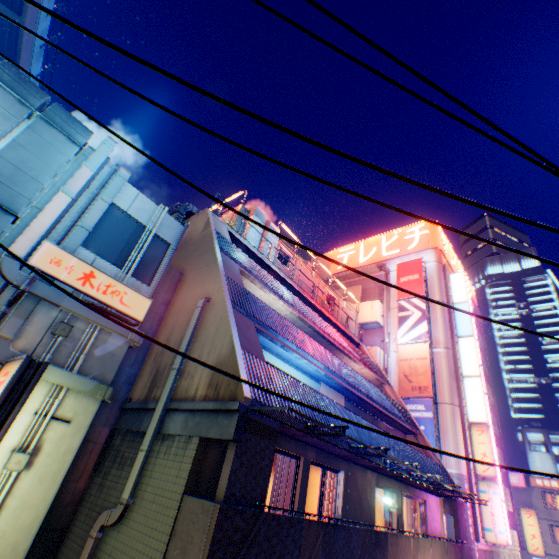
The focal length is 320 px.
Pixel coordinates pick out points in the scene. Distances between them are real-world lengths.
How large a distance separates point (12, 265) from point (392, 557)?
13.8 m

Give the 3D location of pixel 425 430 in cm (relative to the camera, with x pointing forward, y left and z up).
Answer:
(2313, -1059, -1090)

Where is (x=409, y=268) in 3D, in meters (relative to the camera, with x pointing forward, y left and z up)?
(31.47, -13.01, 1.13)

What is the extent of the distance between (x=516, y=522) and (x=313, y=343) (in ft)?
102

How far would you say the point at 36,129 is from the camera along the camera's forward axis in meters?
7.62

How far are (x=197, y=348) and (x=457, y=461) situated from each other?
21686 millimetres

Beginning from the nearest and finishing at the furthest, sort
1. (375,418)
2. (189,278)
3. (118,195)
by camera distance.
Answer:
(118,195) → (189,278) → (375,418)

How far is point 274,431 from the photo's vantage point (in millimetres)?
8067

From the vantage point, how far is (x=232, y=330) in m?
9.17

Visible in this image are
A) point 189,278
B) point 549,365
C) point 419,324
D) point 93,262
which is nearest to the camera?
point 93,262

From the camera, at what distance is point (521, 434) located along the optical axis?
60.9m

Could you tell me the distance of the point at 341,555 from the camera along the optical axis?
877 centimetres

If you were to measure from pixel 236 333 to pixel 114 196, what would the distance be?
5.10m

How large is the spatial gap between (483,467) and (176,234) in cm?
2541

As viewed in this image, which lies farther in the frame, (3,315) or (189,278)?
(189,278)

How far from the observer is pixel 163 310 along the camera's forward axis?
12.4m

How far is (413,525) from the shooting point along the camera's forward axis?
16.6 m

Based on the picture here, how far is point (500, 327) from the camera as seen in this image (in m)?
72.8

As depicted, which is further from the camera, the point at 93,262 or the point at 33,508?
the point at 93,262

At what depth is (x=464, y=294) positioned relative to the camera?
29.2m

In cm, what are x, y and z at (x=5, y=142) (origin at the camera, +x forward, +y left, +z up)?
(750, 629, 316)

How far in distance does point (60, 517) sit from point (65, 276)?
6546mm
